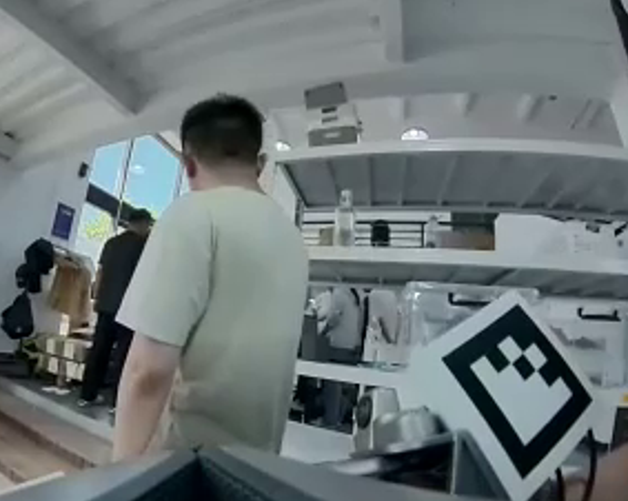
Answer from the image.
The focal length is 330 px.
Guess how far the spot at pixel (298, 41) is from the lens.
207.2 centimetres
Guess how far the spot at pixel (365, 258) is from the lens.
126.7 centimetres
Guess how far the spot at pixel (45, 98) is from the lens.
223.6 centimetres
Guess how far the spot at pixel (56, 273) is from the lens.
304.5 centimetres
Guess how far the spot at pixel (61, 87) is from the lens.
214.5 centimetres
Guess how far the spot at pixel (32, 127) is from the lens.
260.2 centimetres
